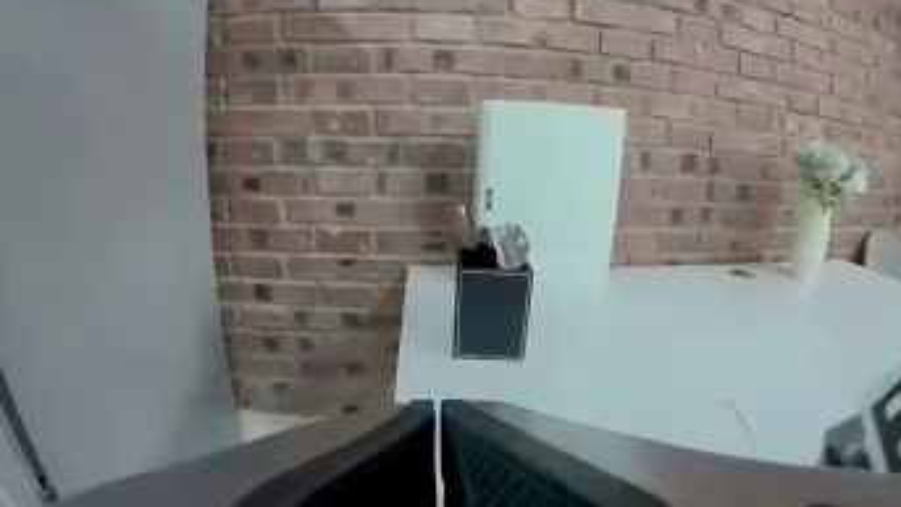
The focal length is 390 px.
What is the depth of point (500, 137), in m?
0.581
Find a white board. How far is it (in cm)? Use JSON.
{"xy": [545, 177], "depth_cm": 59.2}
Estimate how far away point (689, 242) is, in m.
0.750
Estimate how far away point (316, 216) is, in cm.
72.9
